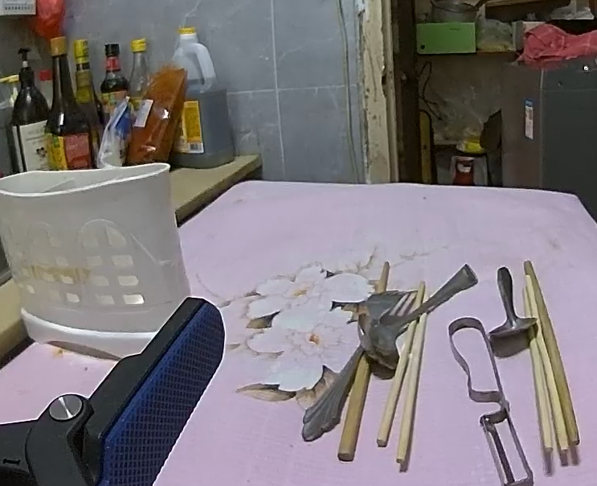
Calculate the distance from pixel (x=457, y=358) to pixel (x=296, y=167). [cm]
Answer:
68 cm
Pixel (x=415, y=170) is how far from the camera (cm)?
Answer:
164 cm
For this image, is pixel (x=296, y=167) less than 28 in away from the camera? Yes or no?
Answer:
no
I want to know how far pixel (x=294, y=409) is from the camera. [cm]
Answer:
28 cm
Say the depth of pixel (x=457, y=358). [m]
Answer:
0.30 m
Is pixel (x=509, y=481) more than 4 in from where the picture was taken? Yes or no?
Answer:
yes
